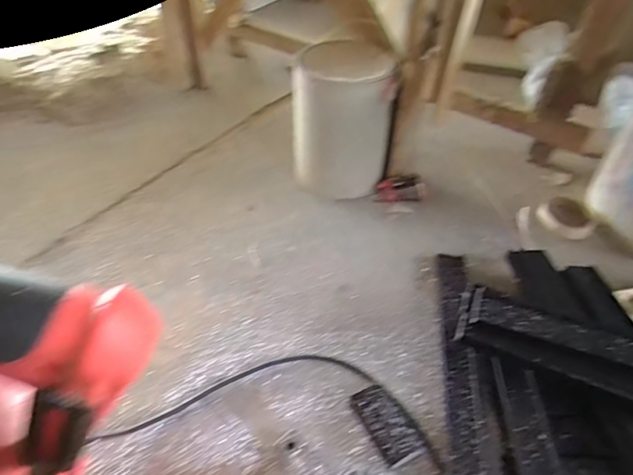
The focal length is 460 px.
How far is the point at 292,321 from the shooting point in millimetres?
682

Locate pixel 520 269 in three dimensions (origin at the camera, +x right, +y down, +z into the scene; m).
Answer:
(0.321, 0.050, 0.727)

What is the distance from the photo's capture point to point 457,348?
2.038ft

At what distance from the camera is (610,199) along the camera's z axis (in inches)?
31.26

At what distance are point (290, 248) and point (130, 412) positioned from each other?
0.35 metres

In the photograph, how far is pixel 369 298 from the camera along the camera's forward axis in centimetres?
71.0

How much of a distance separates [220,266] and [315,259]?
154mm

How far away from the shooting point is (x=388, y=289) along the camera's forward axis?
726 mm

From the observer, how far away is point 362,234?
792 mm

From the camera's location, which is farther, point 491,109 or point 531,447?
point 491,109

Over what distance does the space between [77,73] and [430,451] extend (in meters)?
1.02

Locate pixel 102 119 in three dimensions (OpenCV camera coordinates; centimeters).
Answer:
(-45.3, -25.1, 98.1)

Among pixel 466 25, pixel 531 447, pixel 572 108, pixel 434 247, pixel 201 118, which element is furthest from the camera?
pixel 201 118

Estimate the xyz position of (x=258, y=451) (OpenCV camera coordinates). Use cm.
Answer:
(-6.9, 25.3, 54.6)

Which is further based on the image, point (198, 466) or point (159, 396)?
point (159, 396)

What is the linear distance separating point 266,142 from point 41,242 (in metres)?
0.47

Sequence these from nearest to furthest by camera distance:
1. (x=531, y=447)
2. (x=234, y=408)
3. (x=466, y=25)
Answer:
(x=531, y=447) → (x=234, y=408) → (x=466, y=25)

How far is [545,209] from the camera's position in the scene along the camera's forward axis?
839 mm

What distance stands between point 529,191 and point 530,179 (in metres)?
0.04

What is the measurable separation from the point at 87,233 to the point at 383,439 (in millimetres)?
574

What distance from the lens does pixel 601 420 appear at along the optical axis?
0.54m

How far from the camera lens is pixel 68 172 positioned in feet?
2.90
